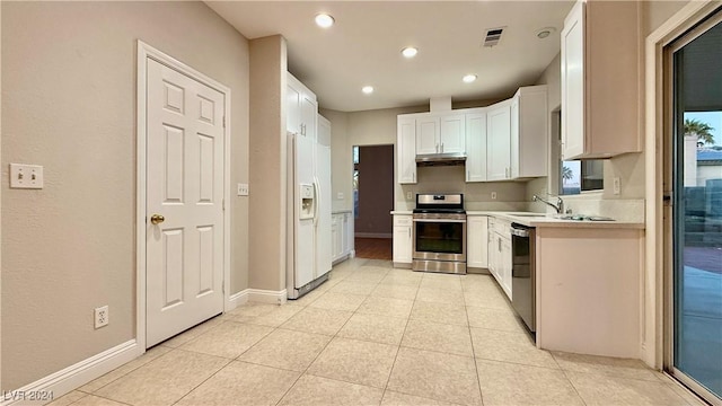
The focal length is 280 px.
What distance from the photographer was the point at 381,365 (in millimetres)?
1778

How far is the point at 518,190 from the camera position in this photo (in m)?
4.47

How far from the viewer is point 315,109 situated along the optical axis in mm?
3877

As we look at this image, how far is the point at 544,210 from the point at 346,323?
283 cm

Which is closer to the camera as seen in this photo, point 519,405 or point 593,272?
point 519,405

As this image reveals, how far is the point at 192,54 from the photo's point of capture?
232 cm

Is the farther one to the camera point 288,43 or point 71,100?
point 288,43

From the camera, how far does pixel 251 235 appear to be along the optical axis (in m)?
2.94

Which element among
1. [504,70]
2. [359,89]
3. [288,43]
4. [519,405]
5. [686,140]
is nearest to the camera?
[519,405]

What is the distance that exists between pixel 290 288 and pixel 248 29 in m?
2.64

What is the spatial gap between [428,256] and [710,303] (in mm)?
2900

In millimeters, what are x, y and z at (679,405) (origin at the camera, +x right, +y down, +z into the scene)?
(1609, 1022, 1429)

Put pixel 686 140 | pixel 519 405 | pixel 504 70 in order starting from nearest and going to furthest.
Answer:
pixel 519 405, pixel 686 140, pixel 504 70

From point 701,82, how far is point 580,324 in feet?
5.28

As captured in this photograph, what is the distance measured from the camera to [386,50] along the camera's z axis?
3.17 meters

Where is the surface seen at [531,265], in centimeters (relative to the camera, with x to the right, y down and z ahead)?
(126, 46, 209)

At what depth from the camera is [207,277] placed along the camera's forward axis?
2.46 m

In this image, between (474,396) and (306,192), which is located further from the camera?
(306,192)

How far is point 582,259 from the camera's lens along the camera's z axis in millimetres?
1944

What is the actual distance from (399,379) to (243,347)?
1115 mm

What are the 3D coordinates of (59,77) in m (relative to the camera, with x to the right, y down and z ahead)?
(-1.59, -0.66, 1.49)

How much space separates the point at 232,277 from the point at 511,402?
95.2 inches

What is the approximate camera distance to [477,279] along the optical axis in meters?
3.86
